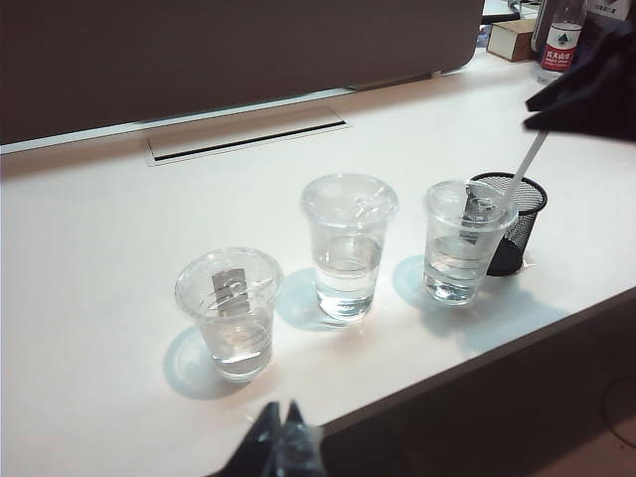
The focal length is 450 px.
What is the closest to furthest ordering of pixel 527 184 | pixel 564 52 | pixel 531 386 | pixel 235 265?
pixel 235 265 < pixel 527 184 < pixel 564 52 < pixel 531 386

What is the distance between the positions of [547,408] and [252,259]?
111.5 cm

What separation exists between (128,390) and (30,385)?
9.9cm

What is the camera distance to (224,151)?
82.3cm

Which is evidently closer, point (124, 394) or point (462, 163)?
point (124, 394)

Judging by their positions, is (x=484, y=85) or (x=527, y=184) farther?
(x=484, y=85)

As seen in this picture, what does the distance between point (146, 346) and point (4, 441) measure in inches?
5.63

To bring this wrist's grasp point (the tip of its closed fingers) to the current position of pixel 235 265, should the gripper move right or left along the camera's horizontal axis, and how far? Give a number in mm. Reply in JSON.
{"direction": "left", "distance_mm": 78}

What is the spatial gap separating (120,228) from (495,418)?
104.5 cm

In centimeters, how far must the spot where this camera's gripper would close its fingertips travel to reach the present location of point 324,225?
32.4

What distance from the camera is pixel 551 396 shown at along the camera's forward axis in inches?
49.06

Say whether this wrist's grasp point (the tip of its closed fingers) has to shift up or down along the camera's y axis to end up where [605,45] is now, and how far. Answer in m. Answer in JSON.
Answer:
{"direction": "up", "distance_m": 0.192}

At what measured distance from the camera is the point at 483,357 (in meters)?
0.481

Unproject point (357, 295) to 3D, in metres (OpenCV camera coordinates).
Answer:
(0.033, 0.060, 0.484)

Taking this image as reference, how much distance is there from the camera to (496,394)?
1254 mm

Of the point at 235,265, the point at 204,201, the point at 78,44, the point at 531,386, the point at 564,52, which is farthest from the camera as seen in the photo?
the point at 531,386

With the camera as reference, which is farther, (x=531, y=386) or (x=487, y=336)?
(x=531, y=386)

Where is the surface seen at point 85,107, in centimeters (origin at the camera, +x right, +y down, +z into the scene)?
(-43.2, -23.7, 81.4)

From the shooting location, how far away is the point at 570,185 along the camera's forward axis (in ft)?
2.413

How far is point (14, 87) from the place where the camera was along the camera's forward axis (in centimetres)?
74.6

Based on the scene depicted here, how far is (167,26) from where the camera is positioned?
0.786 m

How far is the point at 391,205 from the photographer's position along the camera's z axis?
1.425ft

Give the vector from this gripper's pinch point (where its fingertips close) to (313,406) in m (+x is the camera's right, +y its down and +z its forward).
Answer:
(-0.003, 0.121, 0.334)

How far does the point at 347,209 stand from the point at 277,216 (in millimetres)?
255

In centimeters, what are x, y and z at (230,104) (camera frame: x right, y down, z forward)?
(-19.8, -27.7, 92.7)

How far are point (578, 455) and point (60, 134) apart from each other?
1.357 m

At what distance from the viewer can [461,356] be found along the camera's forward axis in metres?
0.474
